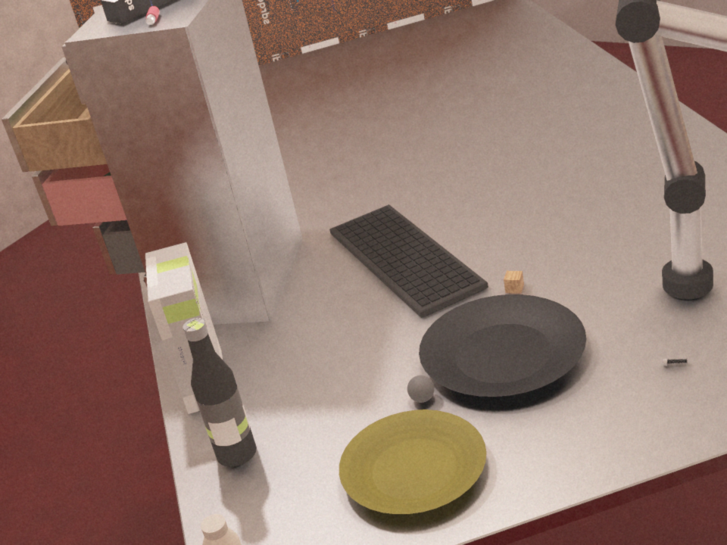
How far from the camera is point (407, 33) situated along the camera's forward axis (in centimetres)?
286.4

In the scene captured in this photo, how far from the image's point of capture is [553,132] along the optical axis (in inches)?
87.35

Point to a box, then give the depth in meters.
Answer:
[176, 308], 1.555 meters

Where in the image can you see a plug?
(152,15)

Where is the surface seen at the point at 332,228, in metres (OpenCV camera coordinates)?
(-0.058, -0.084, 2.028)

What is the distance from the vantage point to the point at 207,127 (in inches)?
64.42

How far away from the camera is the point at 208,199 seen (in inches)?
67.29

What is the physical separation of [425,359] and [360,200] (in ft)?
1.921

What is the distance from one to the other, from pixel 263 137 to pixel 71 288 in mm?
1829

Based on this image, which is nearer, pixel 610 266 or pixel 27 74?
pixel 610 266

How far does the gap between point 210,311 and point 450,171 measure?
608 mm

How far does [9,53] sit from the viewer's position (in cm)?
368.9

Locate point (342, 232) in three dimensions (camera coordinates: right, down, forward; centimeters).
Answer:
(-3.9, -7.4, 200.1)

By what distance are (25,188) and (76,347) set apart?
0.911 metres

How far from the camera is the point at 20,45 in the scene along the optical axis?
3718 mm

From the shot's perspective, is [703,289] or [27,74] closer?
[703,289]

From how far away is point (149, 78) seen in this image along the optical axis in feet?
5.265

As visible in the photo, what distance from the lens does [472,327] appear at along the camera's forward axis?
5.555 ft

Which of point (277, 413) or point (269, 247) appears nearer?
point (277, 413)
